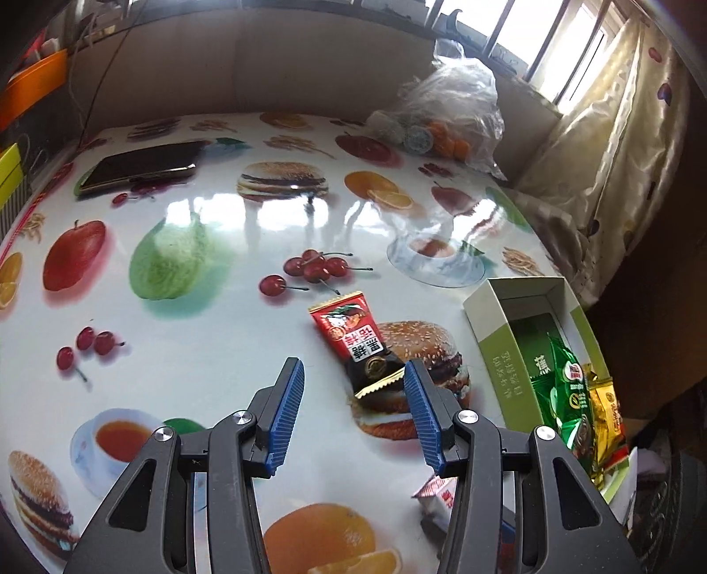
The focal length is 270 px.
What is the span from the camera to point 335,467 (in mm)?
130

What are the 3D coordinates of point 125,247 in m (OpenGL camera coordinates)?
(-0.187, 0.041, -0.165)

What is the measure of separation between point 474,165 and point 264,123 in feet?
1.101

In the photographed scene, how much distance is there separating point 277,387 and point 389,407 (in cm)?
8.7

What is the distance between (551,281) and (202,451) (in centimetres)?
31.6

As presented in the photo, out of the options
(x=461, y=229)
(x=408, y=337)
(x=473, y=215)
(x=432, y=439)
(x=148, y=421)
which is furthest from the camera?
(x=473, y=215)

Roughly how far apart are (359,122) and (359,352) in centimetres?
41.8

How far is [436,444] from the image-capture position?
6.9 centimetres

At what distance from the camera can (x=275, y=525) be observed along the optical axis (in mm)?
102

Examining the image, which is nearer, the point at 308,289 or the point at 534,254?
the point at 308,289

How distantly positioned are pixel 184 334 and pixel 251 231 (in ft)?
0.328

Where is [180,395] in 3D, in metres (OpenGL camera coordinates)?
(-0.099, -0.057, -0.127)

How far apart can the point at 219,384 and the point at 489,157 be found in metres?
0.455

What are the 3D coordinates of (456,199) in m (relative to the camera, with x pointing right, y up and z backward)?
(0.139, 0.130, -0.328)

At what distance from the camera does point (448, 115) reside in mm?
323

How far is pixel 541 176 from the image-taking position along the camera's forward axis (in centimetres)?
53.3

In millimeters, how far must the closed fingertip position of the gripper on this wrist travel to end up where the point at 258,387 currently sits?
58

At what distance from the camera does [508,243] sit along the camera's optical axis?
1.003ft

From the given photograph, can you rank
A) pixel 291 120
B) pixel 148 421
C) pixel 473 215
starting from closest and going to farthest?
pixel 148 421 → pixel 473 215 → pixel 291 120

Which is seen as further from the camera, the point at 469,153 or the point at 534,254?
the point at 469,153

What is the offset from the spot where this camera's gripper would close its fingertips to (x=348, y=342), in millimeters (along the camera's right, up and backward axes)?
(-2, 7, -31)

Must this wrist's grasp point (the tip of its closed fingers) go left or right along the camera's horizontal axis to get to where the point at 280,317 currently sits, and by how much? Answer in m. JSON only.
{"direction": "left", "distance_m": 0.046}

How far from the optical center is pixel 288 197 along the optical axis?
9.49 inches

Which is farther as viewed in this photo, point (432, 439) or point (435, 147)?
point (435, 147)

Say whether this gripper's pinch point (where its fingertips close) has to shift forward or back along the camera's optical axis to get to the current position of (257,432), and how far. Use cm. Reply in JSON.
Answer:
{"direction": "back", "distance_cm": 5.8}

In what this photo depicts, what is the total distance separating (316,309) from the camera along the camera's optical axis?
17.7cm

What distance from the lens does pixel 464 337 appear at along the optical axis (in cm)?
20.2
